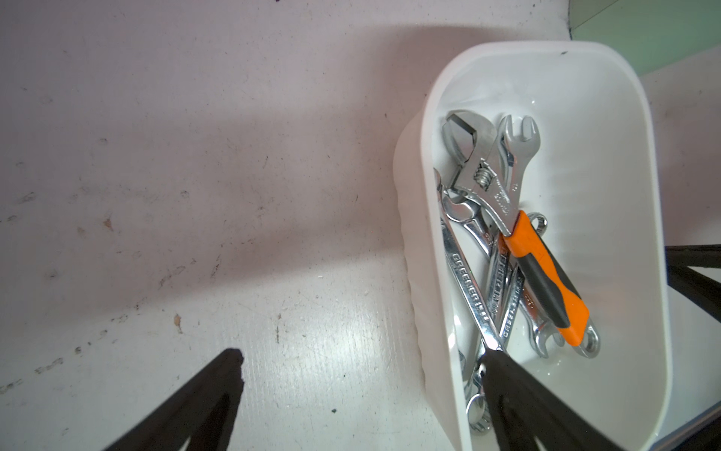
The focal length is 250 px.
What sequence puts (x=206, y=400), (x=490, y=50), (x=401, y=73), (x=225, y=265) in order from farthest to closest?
(x=401, y=73) > (x=225, y=265) > (x=490, y=50) > (x=206, y=400)

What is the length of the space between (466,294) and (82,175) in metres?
0.251

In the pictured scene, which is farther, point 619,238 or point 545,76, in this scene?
point 619,238

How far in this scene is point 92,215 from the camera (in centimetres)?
13.6

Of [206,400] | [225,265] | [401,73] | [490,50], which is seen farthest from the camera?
[401,73]

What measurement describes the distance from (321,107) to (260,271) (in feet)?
0.352

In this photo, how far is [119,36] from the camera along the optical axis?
0.138 metres

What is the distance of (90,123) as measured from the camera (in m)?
0.135

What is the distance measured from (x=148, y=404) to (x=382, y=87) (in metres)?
0.236

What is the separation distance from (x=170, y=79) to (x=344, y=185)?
0.115 meters

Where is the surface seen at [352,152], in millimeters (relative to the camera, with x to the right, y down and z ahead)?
(-5, -45, 173)

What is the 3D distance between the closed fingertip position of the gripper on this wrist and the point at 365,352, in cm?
9.1

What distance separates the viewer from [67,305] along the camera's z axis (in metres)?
0.134

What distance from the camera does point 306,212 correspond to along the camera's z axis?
0.166 m

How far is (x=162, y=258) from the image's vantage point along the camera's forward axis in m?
0.145

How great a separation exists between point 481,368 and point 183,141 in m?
0.255

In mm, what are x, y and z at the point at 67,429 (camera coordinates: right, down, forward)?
(-158, 104, 135)

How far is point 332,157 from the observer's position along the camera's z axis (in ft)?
0.557

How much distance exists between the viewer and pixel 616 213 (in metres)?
0.183

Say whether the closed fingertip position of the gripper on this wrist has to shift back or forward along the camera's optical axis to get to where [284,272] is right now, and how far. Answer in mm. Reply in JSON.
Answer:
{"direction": "forward", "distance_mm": 68}

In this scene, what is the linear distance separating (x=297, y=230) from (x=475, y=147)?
143 millimetres

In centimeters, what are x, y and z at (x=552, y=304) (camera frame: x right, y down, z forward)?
(14.8, 6.0, 19.4)

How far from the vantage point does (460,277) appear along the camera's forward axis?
19.3 centimetres

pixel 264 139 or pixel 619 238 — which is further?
pixel 619 238

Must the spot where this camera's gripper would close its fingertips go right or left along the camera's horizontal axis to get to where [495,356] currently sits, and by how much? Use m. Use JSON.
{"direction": "right", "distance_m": 0.046}

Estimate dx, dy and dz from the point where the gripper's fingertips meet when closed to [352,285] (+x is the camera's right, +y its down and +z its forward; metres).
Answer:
(-0.006, -0.009, 0.080)
